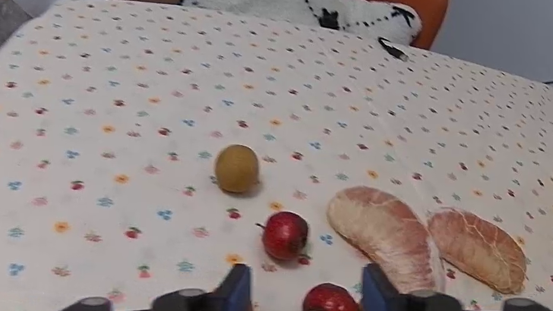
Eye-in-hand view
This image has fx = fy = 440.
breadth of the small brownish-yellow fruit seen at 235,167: 2.4 centimetres
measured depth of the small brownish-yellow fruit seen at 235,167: 23.8 centimetres
